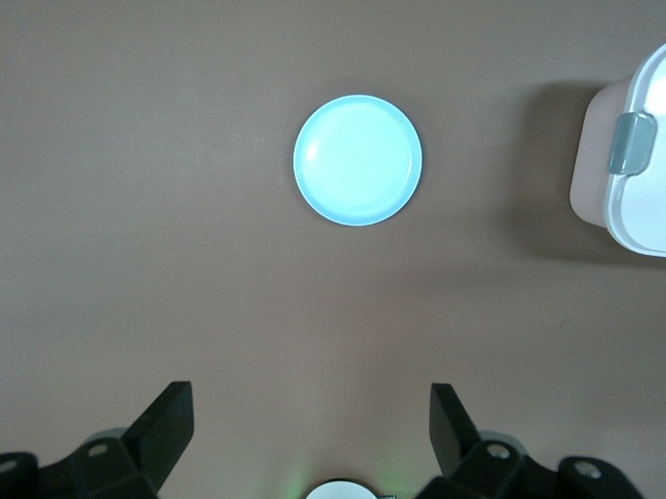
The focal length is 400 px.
width of the light blue plate? A rough figure will do.
~19 centimeters
